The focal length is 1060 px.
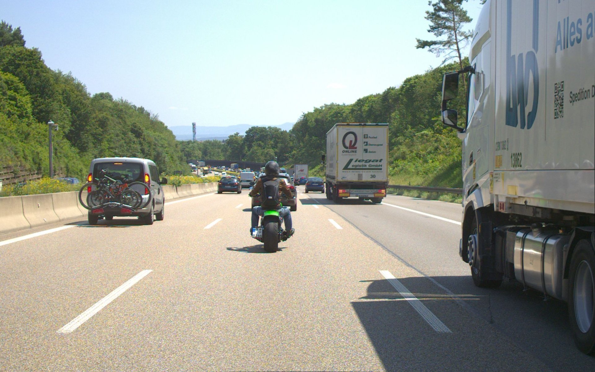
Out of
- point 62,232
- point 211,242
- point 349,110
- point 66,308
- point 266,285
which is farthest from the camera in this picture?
point 349,110

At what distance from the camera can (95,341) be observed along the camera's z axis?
30.4 ft

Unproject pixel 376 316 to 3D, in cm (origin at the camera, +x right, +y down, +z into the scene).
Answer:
(83, 137, 1088)

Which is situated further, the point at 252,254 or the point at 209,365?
the point at 252,254

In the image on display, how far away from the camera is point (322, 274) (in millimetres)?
15305

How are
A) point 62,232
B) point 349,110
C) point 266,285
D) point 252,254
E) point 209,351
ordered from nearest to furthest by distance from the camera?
point 209,351 < point 266,285 < point 252,254 < point 62,232 < point 349,110

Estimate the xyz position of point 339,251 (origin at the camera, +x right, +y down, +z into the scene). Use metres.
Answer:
(0.81, 1.27, 19.62)

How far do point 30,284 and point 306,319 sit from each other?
4676 mm

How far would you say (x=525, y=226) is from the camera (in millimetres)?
12335

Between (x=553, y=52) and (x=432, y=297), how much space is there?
3835 millimetres

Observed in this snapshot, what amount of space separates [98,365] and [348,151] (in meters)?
43.2

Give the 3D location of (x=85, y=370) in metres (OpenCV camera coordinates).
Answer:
(-1.55, 1.38, 7.85)

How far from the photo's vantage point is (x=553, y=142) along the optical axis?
32.2ft

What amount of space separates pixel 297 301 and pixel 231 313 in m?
1.34

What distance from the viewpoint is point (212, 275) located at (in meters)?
15.1

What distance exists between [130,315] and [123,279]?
12.0 feet

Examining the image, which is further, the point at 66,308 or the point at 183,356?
the point at 66,308

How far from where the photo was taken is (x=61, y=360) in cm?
830

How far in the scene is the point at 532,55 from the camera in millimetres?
10693

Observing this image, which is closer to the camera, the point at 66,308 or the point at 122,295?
the point at 66,308

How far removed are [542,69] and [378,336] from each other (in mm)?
3026

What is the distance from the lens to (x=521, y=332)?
32.4 feet

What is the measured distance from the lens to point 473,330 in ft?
32.9
